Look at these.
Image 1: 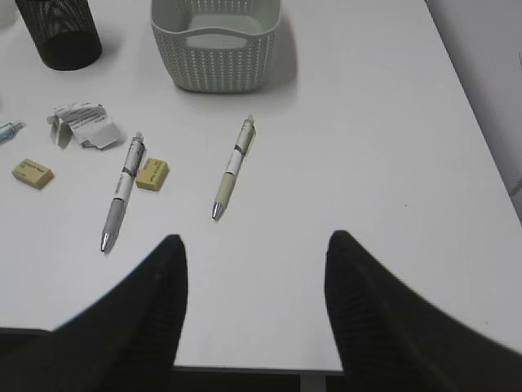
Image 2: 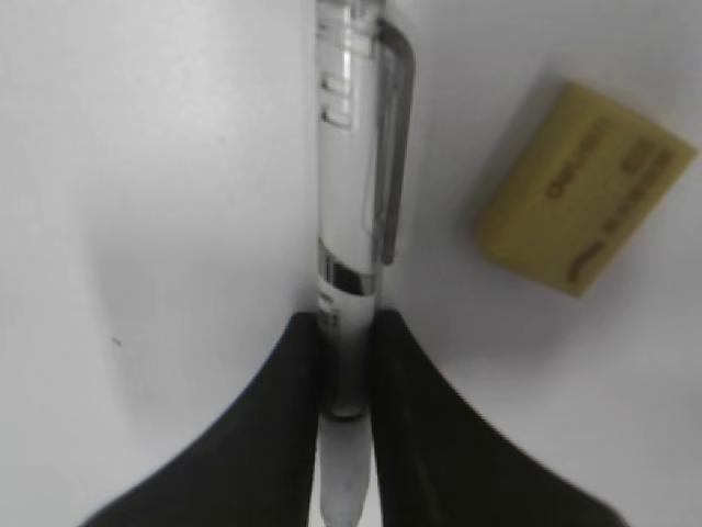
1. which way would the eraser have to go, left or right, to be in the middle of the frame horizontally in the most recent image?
Left.
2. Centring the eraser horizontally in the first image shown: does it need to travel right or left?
Right.
